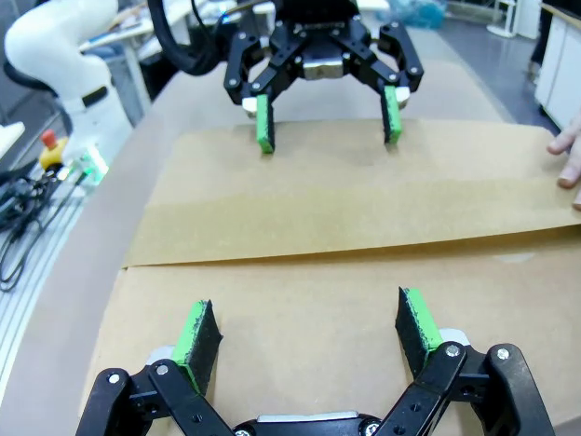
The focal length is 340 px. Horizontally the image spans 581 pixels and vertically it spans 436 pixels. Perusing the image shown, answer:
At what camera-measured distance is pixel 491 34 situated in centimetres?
317.2

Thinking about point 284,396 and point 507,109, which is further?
point 507,109

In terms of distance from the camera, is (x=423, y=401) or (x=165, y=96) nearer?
(x=423, y=401)

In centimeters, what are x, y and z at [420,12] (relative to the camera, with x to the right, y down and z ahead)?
(120.1, -191.8, 260.2)

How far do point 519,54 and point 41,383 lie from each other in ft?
13.530

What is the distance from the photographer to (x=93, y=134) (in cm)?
57.0

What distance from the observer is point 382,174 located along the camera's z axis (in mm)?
218

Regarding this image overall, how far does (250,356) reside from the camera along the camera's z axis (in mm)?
135

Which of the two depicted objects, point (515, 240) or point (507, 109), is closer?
point (515, 240)

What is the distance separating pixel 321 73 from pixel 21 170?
0.952m

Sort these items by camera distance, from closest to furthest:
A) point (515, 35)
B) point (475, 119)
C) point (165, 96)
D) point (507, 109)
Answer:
point (475, 119)
point (165, 96)
point (507, 109)
point (515, 35)

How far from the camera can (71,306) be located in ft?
0.931

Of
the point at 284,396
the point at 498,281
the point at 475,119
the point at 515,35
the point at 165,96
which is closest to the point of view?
the point at 284,396

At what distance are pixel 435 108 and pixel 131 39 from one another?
1.411m

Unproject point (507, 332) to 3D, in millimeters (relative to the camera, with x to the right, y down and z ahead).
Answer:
(102, 53, 130)

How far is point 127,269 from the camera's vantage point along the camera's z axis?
0.173 meters

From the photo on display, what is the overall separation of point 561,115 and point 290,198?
2527 mm

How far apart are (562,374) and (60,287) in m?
0.420

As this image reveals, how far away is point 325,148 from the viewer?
0.242 m

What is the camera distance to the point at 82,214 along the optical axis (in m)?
0.376

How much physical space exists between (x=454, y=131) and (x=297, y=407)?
23.5 centimetres

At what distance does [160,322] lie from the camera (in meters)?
0.148

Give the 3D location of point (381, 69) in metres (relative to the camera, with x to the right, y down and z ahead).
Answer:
(0.069, -0.115, 0.239)
